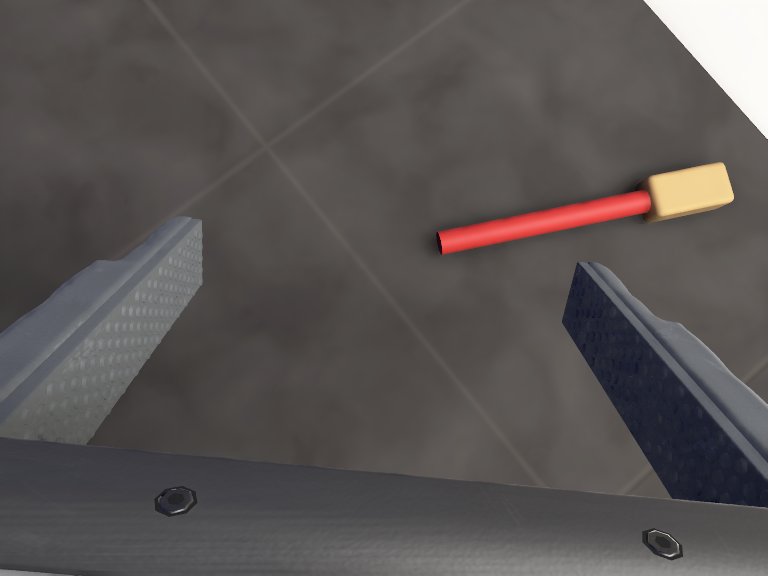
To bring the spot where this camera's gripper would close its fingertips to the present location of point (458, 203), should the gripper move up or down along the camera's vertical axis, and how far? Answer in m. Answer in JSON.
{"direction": "up", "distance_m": 0.039}

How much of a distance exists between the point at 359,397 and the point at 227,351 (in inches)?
2.72

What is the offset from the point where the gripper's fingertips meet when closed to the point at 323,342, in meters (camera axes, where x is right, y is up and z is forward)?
(-0.032, -0.033, 0.089)

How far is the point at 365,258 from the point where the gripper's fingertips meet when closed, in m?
0.10

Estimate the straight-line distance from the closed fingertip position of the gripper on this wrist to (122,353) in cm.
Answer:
9.5

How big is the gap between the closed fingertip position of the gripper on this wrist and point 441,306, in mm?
100

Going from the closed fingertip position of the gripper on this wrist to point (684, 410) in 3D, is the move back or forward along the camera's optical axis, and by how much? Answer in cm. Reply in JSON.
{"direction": "back", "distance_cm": 7.7}

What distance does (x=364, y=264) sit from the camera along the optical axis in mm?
304

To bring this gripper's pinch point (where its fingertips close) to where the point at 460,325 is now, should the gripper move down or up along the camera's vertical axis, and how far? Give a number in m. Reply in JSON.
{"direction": "down", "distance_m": 0.025}

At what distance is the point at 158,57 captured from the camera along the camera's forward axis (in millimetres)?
312

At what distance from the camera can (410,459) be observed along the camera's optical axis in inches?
11.49

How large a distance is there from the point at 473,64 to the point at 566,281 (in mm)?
127

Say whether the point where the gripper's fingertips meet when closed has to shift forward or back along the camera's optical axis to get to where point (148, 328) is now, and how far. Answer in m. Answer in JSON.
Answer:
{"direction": "back", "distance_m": 0.052}

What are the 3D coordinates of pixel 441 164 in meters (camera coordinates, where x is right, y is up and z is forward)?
(0.030, 0.065, 0.314)

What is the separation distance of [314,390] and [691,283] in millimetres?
204

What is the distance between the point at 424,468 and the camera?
292 mm

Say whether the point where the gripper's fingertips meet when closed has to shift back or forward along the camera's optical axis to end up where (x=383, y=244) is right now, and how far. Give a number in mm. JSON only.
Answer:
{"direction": "forward", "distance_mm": 98}

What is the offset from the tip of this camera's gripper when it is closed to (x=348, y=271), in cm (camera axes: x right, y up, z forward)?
(-2.0, 0.3, 9.5)

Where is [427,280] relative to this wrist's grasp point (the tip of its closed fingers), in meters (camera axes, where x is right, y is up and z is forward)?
(0.021, -0.002, 0.096)

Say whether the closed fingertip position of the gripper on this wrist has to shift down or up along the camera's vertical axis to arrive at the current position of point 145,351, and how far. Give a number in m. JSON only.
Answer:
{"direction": "down", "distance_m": 0.022}
